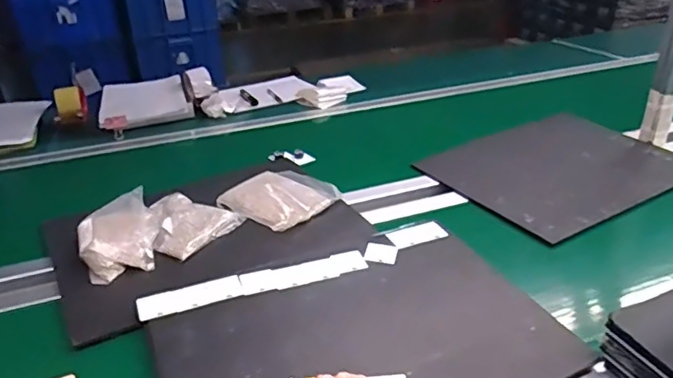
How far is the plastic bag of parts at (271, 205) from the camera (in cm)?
103.4
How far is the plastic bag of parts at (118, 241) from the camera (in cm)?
90.8
